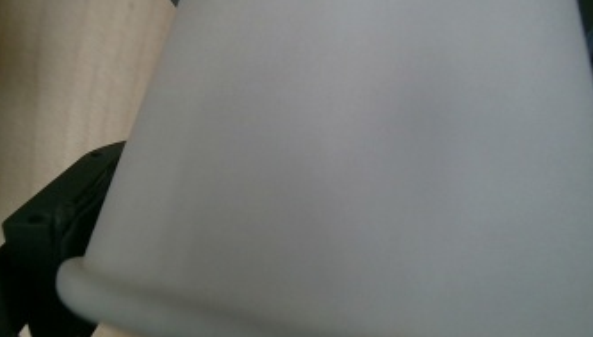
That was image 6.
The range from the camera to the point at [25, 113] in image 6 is fourteen centimetres.
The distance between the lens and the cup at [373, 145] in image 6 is seven centimetres.
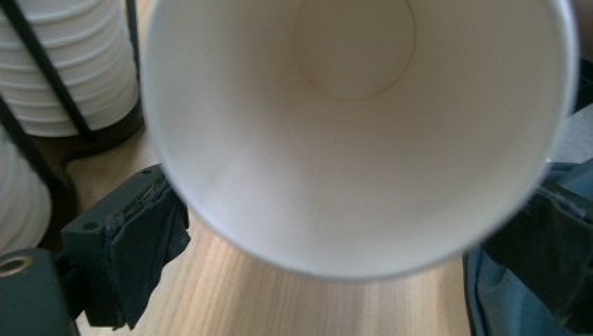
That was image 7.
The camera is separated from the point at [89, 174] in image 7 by twenty centimetres.
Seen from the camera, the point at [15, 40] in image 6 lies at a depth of fourteen centimetres.
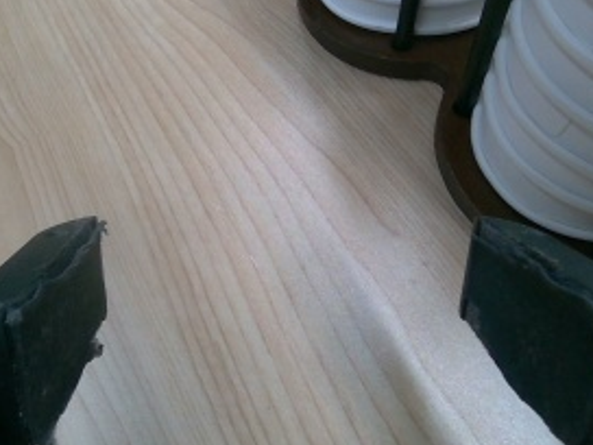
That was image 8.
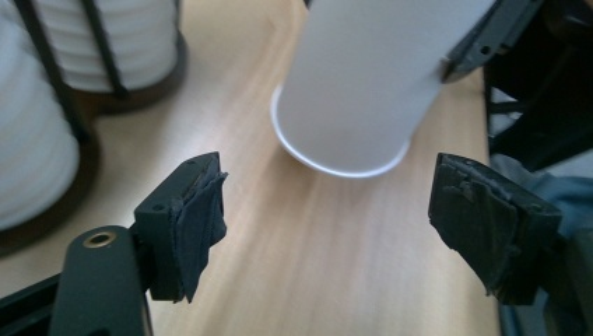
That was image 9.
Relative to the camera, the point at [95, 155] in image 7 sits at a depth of twenty-one centimetres.
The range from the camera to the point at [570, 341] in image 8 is seven centimetres.
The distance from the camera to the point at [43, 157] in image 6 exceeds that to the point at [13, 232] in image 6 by eight centimetres.
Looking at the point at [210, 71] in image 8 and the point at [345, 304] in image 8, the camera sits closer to the point at [345, 304] in image 8.
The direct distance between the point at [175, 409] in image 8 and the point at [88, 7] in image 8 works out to twenty-one centimetres.
